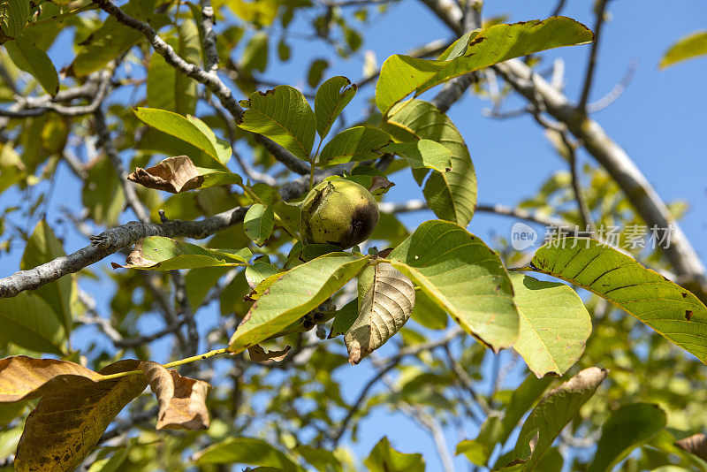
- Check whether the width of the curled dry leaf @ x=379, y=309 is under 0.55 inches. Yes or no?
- no
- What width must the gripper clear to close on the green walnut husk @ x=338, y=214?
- 1.9 inches
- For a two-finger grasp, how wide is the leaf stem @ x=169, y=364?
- 0.1 inches
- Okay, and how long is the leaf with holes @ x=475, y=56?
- 5.2 inches
